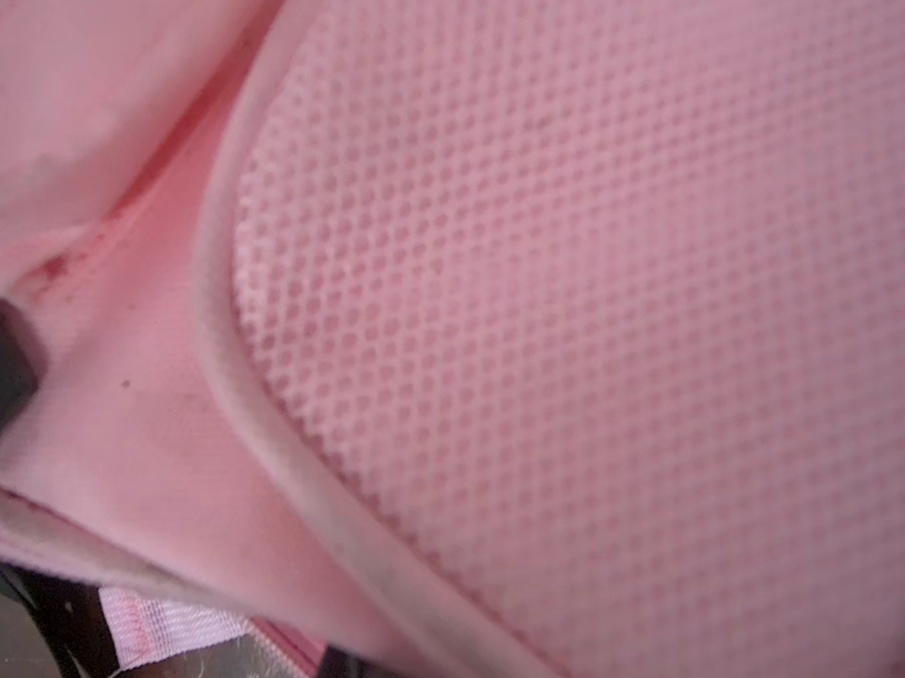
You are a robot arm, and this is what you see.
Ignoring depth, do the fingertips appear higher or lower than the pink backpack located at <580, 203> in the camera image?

Lower

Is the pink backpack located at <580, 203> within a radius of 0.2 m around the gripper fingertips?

Yes

